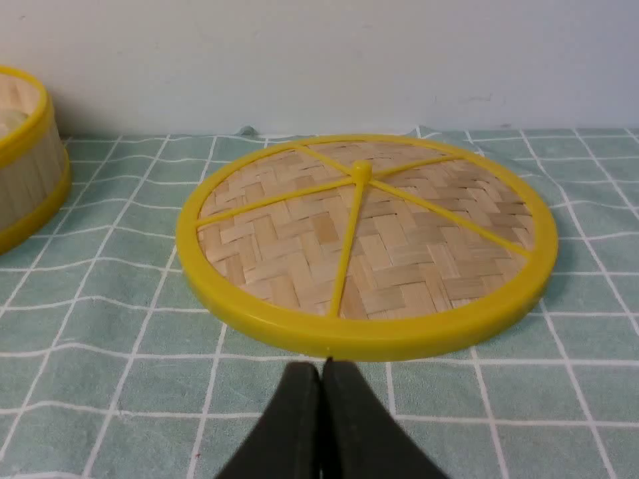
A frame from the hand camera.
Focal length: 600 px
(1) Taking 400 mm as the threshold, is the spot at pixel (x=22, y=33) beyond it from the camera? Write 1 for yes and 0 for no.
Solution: 1
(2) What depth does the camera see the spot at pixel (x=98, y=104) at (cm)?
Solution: Somewhere near 57 cm.
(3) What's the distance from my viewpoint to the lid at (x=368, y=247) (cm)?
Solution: 38 cm or so.
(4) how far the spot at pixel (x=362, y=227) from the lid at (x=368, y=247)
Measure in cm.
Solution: Around 2 cm, point to point.
